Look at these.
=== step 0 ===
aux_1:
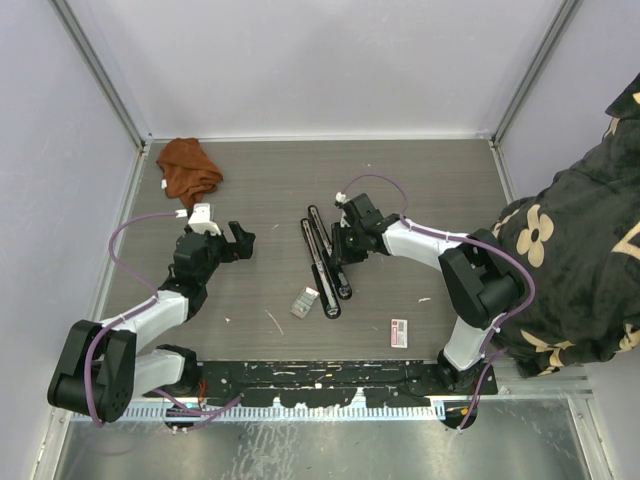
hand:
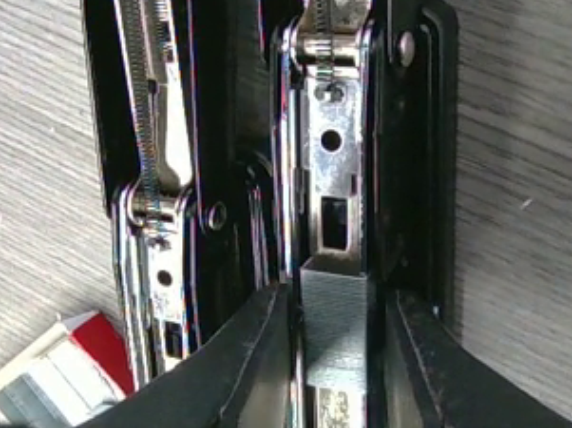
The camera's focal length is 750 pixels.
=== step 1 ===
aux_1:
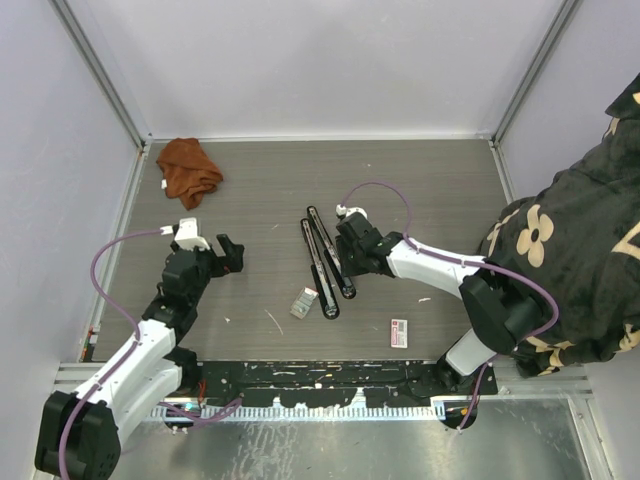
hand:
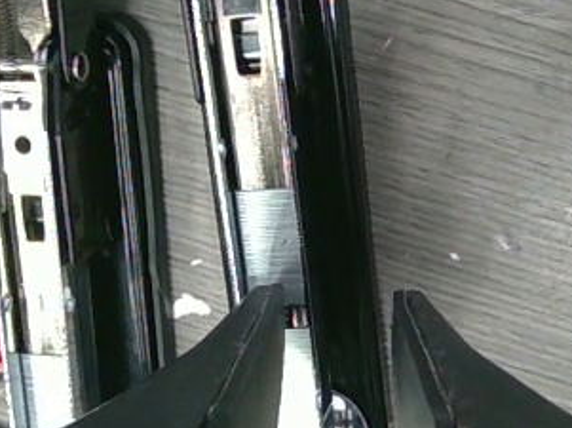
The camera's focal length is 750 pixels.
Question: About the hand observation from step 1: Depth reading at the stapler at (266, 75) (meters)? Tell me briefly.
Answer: Close to 0.141 meters.

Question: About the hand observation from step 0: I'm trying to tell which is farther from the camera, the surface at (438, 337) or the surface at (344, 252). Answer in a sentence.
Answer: The surface at (344, 252) is further away.

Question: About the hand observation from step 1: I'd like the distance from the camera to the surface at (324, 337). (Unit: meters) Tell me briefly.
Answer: Close to 0.158 meters.

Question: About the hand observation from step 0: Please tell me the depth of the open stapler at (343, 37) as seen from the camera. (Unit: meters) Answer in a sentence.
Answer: Its depth is about 0.124 meters.

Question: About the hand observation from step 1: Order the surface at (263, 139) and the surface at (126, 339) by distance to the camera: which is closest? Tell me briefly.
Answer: The surface at (263, 139), by the look of it.

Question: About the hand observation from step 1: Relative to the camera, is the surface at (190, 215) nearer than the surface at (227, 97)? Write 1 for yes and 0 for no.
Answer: 0

